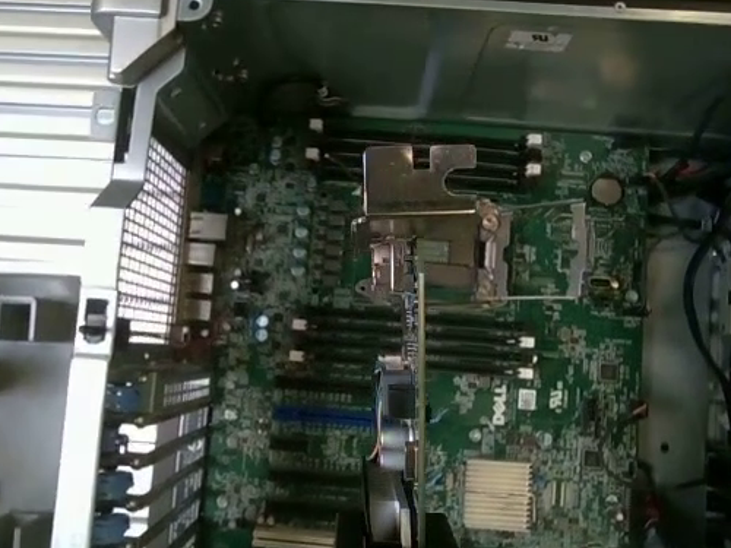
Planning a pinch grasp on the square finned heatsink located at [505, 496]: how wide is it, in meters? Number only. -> 0.045
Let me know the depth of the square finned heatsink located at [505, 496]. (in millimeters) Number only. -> 376
